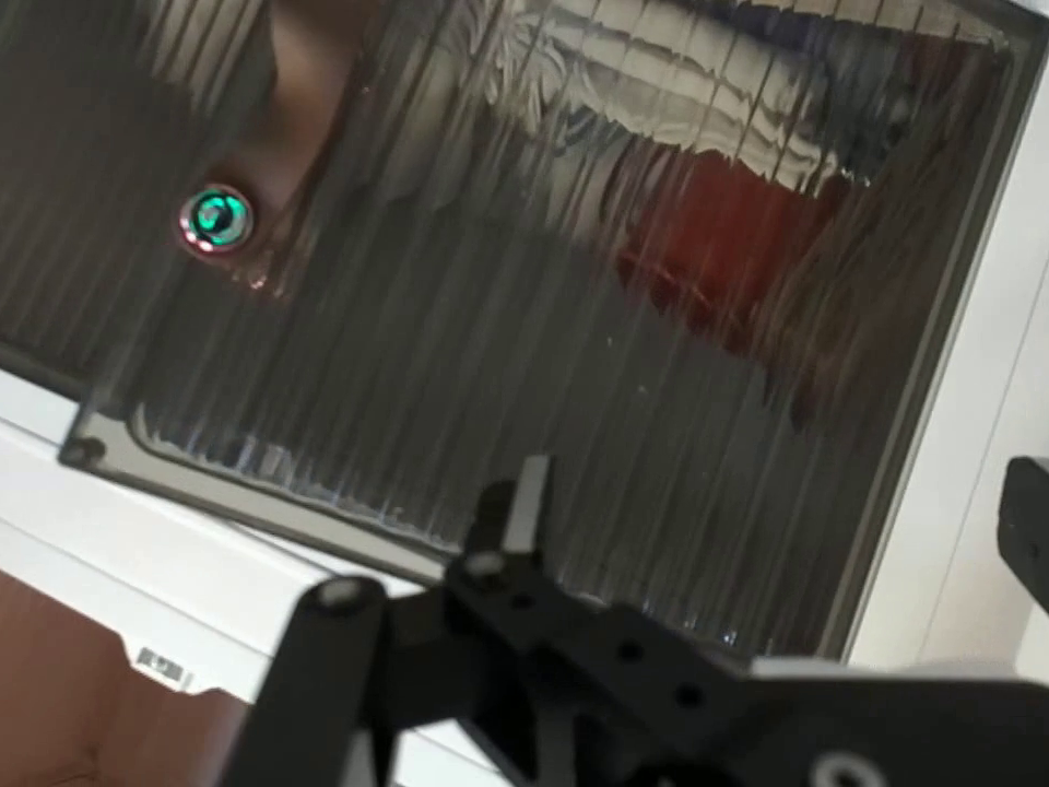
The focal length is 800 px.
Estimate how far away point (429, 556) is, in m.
0.251
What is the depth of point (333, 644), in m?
0.098
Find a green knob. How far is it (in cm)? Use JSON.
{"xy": [220, 211], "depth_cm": 27.9}
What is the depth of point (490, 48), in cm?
28.4
